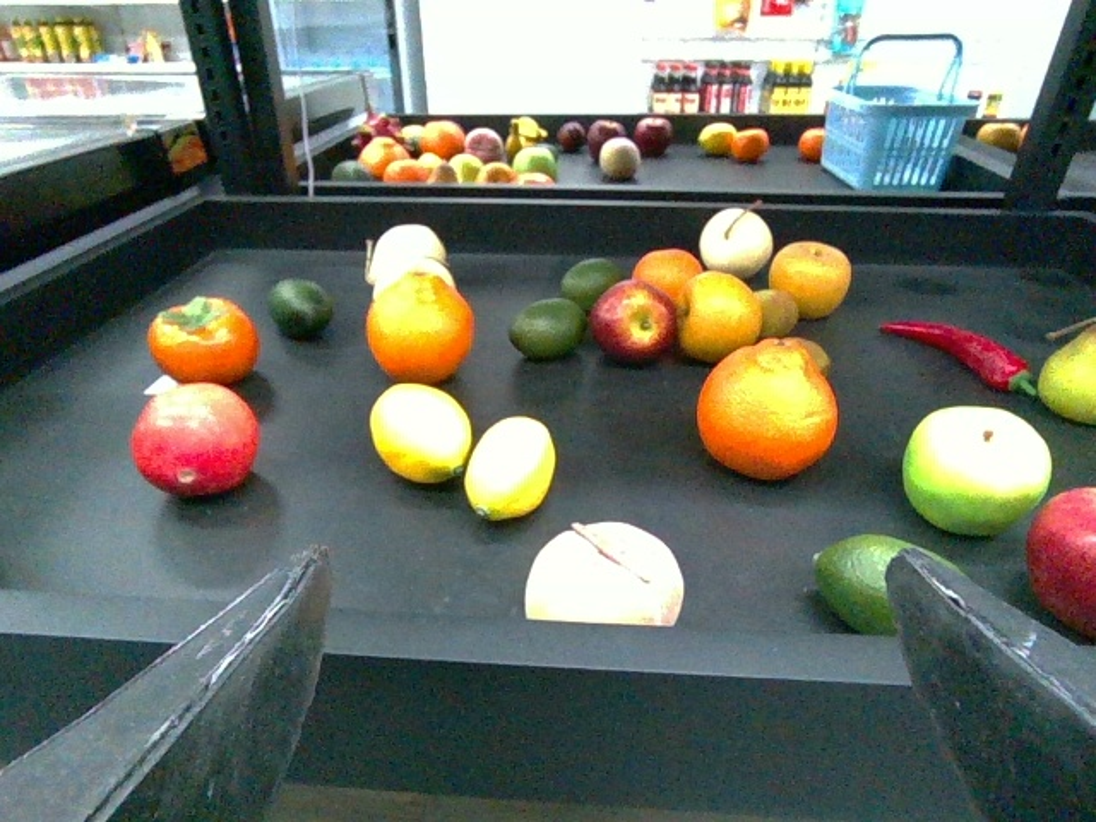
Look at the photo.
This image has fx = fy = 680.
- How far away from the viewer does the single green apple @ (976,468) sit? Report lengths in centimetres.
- Looks like 42.1 centimetres.
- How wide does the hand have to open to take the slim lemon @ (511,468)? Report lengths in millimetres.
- About 60 millimetres, judging by the image.
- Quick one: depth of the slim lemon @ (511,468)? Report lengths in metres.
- The slim lemon @ (511,468) sits about 0.454 metres away.
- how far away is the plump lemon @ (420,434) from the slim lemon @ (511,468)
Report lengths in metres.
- About 0.075 metres.
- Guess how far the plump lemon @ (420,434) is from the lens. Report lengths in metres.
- Estimated at 0.482 metres.
